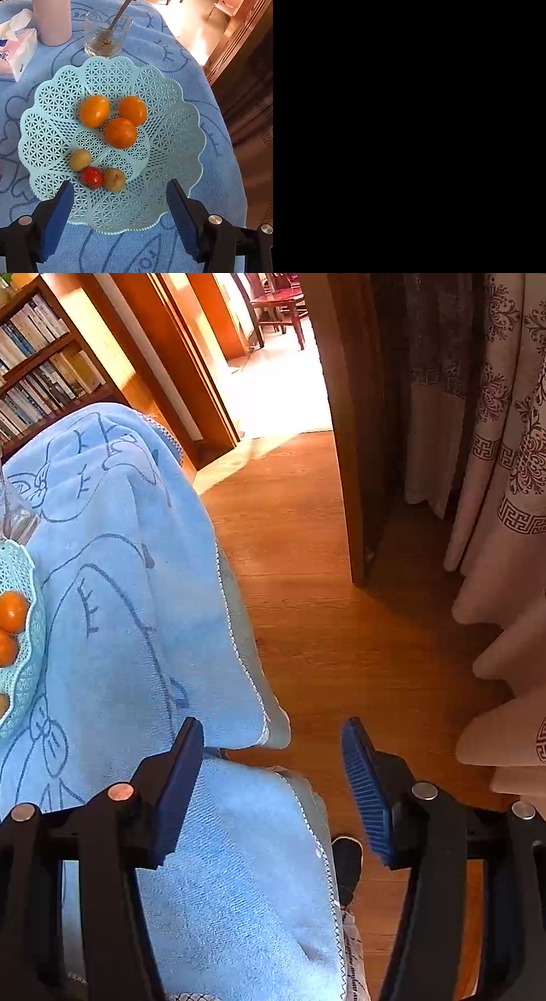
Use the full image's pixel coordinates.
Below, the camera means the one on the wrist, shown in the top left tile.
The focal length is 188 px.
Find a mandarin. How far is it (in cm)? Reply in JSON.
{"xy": [121, 132], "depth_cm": 22.2}
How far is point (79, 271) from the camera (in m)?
0.182
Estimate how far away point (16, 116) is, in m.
0.242
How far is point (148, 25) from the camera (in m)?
0.354
